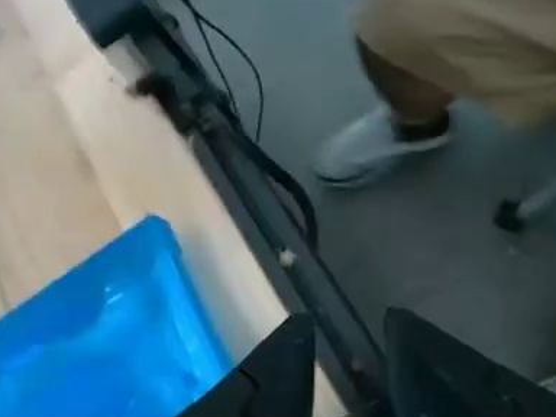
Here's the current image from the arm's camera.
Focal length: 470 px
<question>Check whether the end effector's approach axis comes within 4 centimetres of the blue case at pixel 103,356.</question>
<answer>no</answer>
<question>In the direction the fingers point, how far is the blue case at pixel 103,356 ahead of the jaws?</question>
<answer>1.7 inches</answer>
